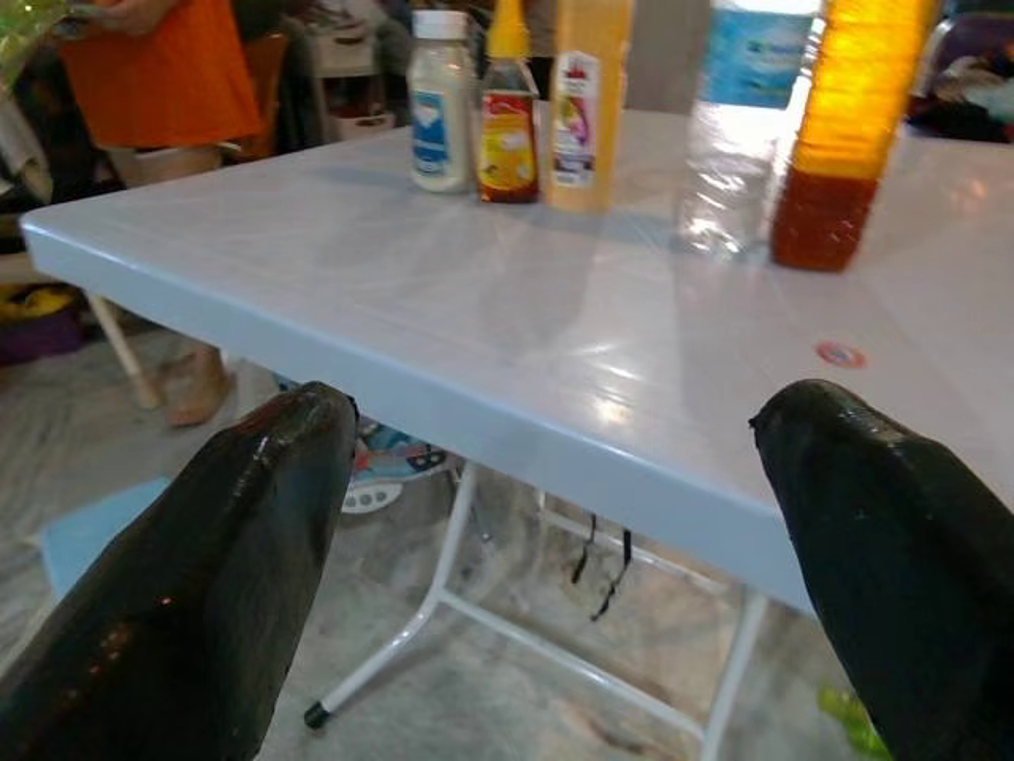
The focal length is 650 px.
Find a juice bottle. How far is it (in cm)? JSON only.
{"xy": [593, 27], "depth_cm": 43.9}
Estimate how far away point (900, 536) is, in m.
0.068
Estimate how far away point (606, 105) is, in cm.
46.3
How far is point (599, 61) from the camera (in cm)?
44.8
